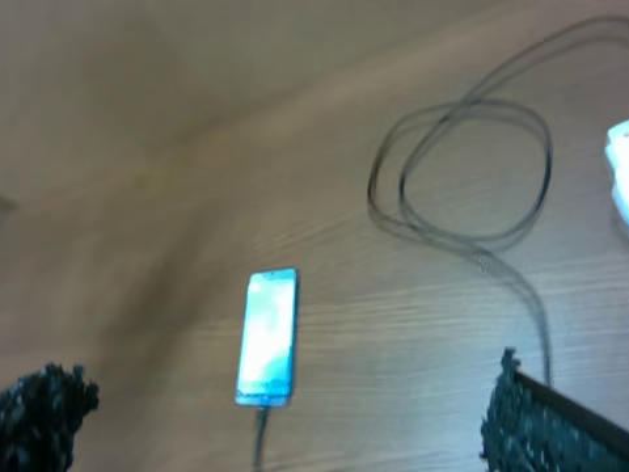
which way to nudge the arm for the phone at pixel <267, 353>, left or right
left
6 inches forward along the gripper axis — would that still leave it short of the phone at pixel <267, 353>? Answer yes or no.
yes
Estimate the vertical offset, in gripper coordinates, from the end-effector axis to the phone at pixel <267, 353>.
down: 11.1 inches
